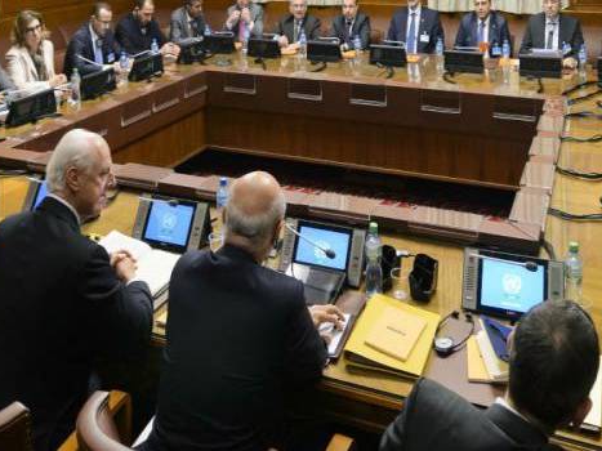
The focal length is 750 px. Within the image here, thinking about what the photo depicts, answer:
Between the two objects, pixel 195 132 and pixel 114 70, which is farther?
pixel 195 132

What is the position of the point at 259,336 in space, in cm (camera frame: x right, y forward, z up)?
(-9, 160, -24)

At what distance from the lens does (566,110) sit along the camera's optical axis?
4277 mm

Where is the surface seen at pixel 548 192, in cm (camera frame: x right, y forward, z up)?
(98, 300, 13)

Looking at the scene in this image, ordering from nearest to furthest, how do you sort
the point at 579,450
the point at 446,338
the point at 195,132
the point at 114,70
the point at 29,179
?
the point at 579,450 → the point at 446,338 → the point at 29,179 → the point at 114,70 → the point at 195,132

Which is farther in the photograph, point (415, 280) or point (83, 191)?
point (415, 280)

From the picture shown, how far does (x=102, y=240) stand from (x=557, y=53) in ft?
11.8

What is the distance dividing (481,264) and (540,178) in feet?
3.59

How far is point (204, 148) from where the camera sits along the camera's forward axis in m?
5.71

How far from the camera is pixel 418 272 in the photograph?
225 centimetres

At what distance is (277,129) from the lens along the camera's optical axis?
546cm

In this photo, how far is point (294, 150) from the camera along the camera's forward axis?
5.50 m

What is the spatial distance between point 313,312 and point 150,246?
2.65 ft

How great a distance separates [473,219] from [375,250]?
0.48 m

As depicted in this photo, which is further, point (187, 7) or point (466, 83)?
point (187, 7)

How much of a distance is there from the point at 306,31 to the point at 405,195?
2.19m

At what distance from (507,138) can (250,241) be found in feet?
11.4

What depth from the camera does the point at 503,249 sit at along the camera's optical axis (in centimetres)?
245

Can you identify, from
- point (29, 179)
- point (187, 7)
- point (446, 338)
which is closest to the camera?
point (446, 338)

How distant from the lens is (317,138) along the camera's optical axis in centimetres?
538

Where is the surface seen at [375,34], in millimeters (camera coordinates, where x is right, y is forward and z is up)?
(697, 7014, 1788)

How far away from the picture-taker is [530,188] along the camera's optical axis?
3.03 meters

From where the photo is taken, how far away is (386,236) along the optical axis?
263 cm
